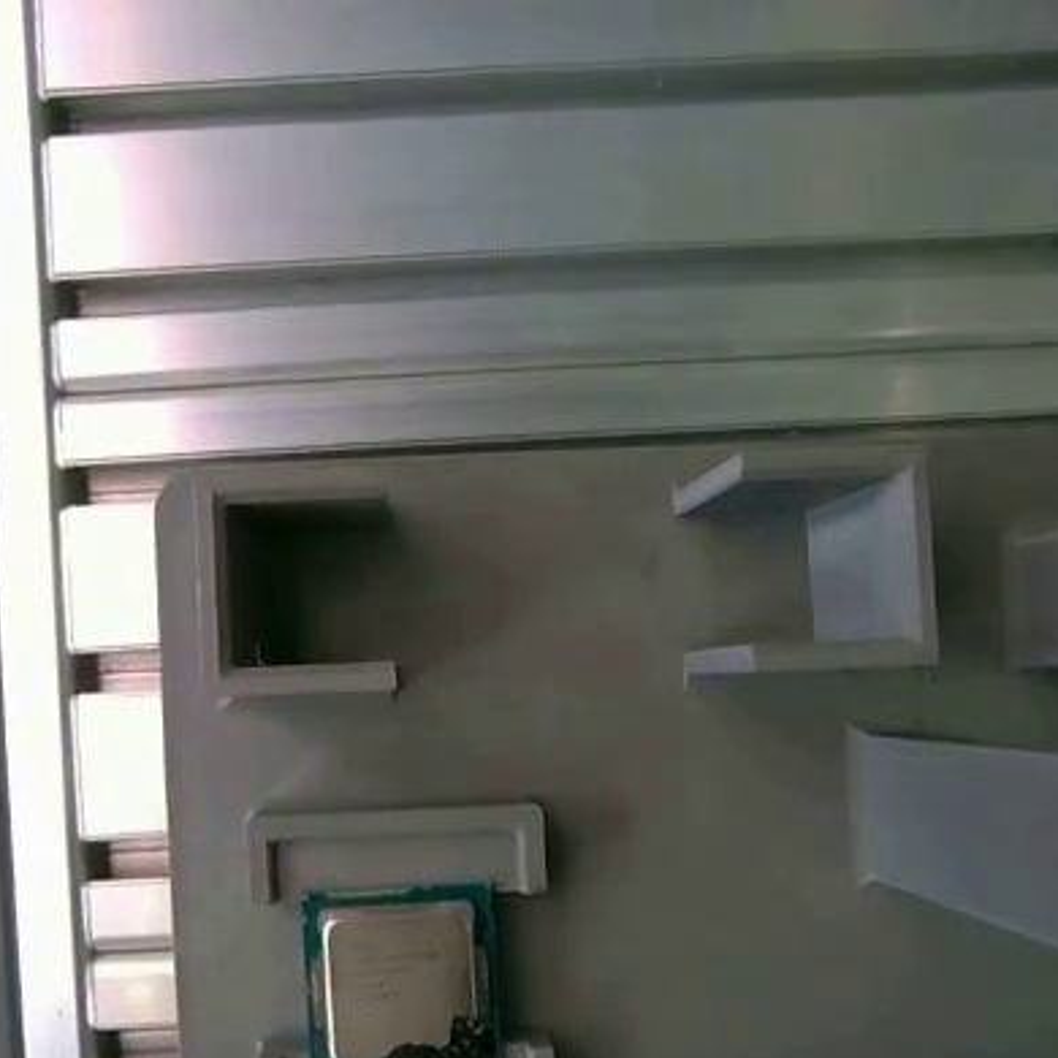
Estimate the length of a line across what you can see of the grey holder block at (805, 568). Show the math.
Real size ≈ 3.8 cm
Edge pixels: (798, 449), (812, 669)
Size in pixels = √((812 - 798)² + (669 - 449)²) = 220 px
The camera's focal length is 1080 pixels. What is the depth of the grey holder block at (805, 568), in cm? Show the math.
Depth = focal length × real size / size in pixels = 1080 × 3.8 / 220 = 18.7 cm
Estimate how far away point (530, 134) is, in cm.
23.0
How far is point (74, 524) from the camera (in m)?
0.230
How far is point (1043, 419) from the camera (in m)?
0.233
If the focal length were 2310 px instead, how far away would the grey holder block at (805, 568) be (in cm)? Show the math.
Depth = focal length × real size / size in pixels = 2310 × 3.8 / 220 = 39.9 cm
